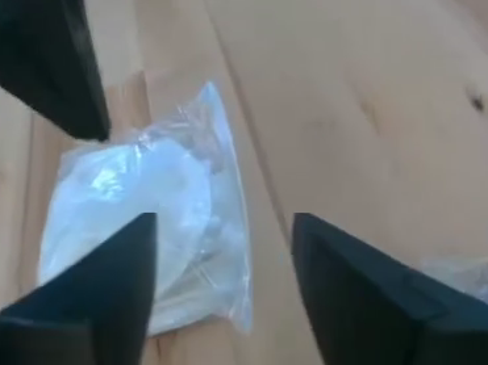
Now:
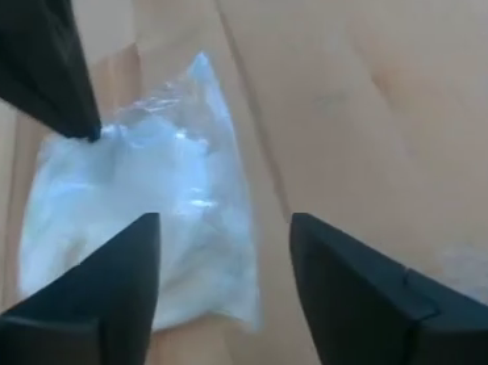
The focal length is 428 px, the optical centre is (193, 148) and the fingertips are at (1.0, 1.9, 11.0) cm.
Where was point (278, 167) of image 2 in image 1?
[274, 185]
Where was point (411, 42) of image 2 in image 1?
[393, 76]
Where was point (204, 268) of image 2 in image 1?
[206, 275]
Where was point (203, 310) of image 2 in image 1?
[206, 313]
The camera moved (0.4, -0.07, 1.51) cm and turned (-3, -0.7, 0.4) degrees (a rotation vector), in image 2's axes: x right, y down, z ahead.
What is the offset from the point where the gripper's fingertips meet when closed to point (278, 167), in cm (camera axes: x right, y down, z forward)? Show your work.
In image 1: (274, 185)
Lens distortion: small
Without the rotation = (274, 185) rotated by (3, 0.7, -0.4) degrees = (279, 162)
Parallax in y = 162 - 167 = -5 px, too small to triangulate
Depth: about 14.6 cm
Right of the camera = (x - centre x) * depth / focal length = (278 - 193) * 14.6 / 428 = 2.9 cm
Down from the camera = (y - centre y) * depth / focal length = (167 - 148) * 14.6 / 428 = 0.6 cm
Offset = (right, down, depth) - fingertips = (2.9, 0.6, 14.6) - (1.0, 1.9, 11.0) = (1.9, -1.3, 3.6) cm
Would closing now pinch that exact spot? no
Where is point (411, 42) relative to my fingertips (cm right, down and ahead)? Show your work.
In image 1: (393, 76)
Lens distortion: small
Without the rotation = (393, 76) rotated by (3, 0.7, -0.4) degrees = (401, 51)
Parallax in x = 401 - 411 = -10 px
Pixels from centre = 401 - 193 = 208 px
Depth = (focal length * move right - pixels from centre * move ahead) / parallax = (428 * 0.4 - 208 * 1.51) / (-10) = (171.2 - 314.08) / (-10) = -142.88 / (-10) = 14.3 cm
Right of the camera = (x - centre x) * depth / focal length = (411 - 193) * 14.3 / 428 = 7.3 cm
Down from the camera = (y - centre y) * depth / focal length = (42 - 148) * 14.3 / 428 = -3.5 cm
Offset = (right, down, depth) - fingertips = (7.3, -3.5, 14.3) - (1.0, 1.9, 11.0) = (6.3, -5.4, 3.3) cm
Would closing now pinch that exact spot? no
